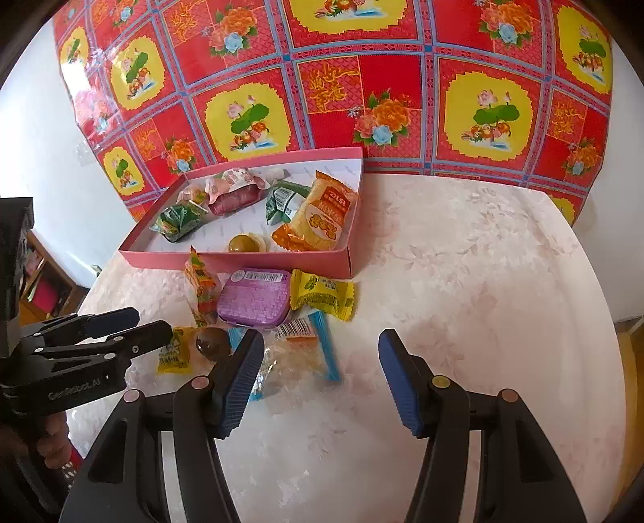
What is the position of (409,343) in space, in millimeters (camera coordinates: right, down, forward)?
(54, 47, 145)

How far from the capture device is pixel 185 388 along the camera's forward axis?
6.7cm

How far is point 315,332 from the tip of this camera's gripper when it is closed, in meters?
0.022

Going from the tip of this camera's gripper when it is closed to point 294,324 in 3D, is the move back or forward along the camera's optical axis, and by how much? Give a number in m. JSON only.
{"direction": "forward", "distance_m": 0.023}

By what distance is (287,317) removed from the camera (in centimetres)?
16.6

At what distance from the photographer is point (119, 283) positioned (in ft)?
0.769

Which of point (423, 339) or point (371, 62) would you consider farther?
point (371, 62)

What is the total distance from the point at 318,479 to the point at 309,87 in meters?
0.333

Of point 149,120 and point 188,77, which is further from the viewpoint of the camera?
point 149,120

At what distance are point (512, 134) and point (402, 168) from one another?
0.152m

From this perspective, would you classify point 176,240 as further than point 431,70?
Yes

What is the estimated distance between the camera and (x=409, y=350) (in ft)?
0.466

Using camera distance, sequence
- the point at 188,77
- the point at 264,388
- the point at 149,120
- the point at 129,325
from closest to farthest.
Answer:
the point at 264,388
the point at 129,325
the point at 188,77
the point at 149,120

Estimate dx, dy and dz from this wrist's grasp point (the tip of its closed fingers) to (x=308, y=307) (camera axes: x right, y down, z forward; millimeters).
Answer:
(-11, -10, 43)

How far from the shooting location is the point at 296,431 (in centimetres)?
12.1

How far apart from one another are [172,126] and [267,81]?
0.161 metres

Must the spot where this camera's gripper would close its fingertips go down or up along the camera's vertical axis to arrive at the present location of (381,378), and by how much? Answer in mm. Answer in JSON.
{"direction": "down", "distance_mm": 28}

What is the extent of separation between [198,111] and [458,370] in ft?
1.255

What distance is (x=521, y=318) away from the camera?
0.436 ft

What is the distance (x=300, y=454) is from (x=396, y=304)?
0.379 ft

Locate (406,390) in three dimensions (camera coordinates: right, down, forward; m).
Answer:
(0.029, 0.042, 0.075)

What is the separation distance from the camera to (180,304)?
0.196 metres

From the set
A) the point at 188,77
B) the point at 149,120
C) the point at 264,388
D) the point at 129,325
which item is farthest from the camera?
the point at 149,120

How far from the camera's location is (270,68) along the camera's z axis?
0.653 ft

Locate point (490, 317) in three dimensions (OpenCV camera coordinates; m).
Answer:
(0.116, 0.033, 0.141)

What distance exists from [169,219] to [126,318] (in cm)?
12.9

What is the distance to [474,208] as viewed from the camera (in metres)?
0.211
